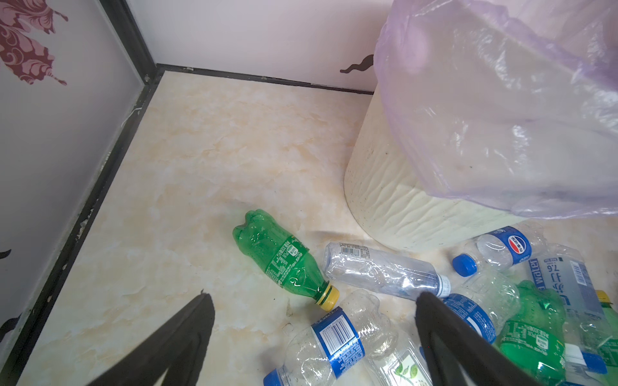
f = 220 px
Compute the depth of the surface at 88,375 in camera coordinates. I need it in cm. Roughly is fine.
24 cm
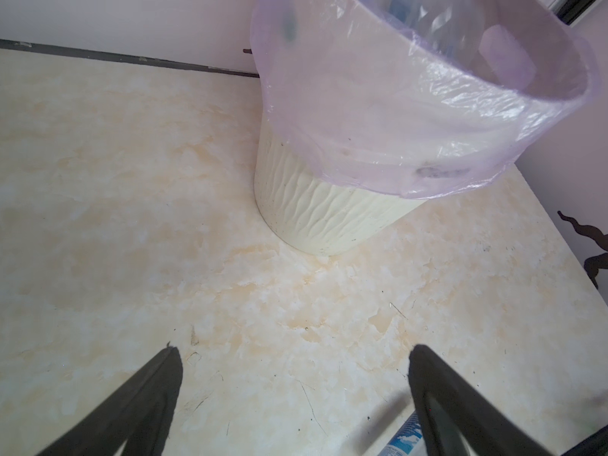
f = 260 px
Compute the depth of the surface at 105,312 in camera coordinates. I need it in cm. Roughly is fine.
29 cm
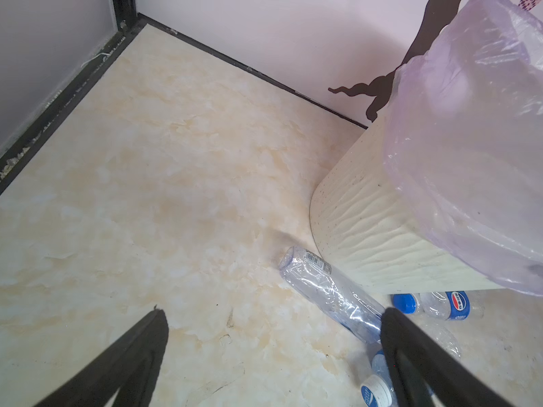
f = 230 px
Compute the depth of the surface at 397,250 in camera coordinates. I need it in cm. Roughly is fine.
25 cm
